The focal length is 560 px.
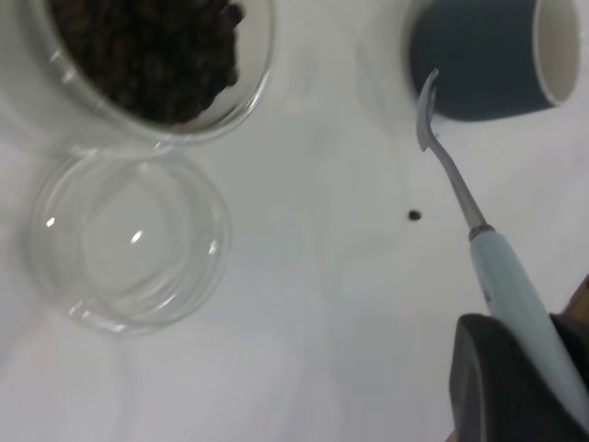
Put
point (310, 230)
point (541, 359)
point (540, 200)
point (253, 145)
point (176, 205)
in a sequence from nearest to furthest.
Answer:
point (541, 359) → point (176, 205) → point (253, 145) → point (310, 230) → point (540, 200)

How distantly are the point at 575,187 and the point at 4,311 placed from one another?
60.5 centimetres

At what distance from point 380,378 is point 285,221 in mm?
151

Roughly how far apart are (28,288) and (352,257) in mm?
203

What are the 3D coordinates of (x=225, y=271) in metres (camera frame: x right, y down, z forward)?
(-0.040, 0.023, 0.300)

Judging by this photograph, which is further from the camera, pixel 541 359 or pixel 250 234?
pixel 250 234

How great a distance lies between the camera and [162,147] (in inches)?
10.55

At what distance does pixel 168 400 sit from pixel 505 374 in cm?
22.4

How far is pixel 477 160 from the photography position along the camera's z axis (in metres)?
0.481

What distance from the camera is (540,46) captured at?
37.8cm

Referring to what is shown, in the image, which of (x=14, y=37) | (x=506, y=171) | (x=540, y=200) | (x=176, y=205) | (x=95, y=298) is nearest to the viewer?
(x=14, y=37)

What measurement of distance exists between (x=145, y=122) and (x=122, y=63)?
0.063ft

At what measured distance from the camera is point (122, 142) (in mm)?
254

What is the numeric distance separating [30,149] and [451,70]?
0.849 feet

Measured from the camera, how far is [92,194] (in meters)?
0.246

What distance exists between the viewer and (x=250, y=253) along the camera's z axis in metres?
0.312

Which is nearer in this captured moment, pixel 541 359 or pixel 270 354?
pixel 541 359

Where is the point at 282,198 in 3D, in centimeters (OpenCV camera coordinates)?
(-1.0, -1.7, 32.6)

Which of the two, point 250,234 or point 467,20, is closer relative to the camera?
point 250,234

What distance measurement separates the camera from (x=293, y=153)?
0.329 meters

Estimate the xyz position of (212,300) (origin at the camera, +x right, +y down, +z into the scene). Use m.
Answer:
(-0.046, 0.038, 0.296)

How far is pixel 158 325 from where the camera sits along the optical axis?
0.898ft

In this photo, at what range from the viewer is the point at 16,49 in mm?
221
